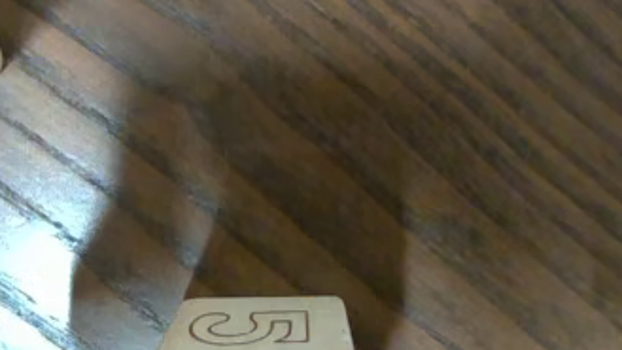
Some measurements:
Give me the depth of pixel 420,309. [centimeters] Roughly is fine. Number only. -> 11
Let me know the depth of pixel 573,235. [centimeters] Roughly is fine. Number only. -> 11
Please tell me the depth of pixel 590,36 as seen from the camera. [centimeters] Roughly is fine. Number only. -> 11
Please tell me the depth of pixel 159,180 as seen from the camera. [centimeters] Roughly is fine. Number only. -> 11
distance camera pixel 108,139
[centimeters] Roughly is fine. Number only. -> 11
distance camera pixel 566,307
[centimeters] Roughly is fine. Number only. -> 12
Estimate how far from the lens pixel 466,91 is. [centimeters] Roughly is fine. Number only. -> 11
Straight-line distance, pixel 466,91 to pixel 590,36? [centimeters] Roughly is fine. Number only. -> 2
